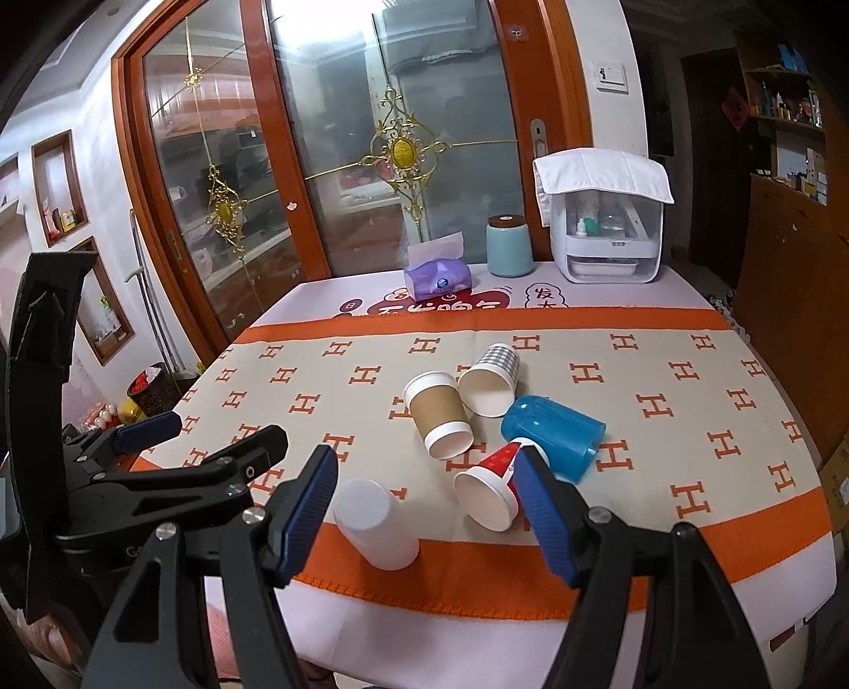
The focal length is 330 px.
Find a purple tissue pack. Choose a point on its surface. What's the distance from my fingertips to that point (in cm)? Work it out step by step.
Where the fingertips would meet: pixel (428, 454), depth ≈ 12.9 cm
Purple tissue pack: pixel (440, 276), depth ≈ 68.9 cm
Ahead = object depth - fingertip depth = 68.9 - 12.9 = 56.0 cm
Right of the fingertips ≈ 3.2 cm
Down from the fingertips ≈ -22.9 cm
Total distance = √(ahead² + right² + down²) = √(56.0² + 3.2² + (-22.9)²) = 60.6 cm
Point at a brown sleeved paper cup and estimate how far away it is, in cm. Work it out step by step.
Location: (431, 396)
Edge pixels: (423, 374), (454, 456)
Size in pixels = √((454 - 423)² + (456 - 374)²) = 88 px
Actual size ≈ 10.2 cm
Distance from the camera = focal length × actual size / size in pixels = 330 × 10.2 / 88 = 38.2 cm
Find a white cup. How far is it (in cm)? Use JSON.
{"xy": [366, 513], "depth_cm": 23.1}
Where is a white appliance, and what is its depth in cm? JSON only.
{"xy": [599, 199], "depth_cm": 54.9}
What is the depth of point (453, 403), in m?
0.364
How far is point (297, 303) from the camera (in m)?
0.846
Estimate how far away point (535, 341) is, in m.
0.519
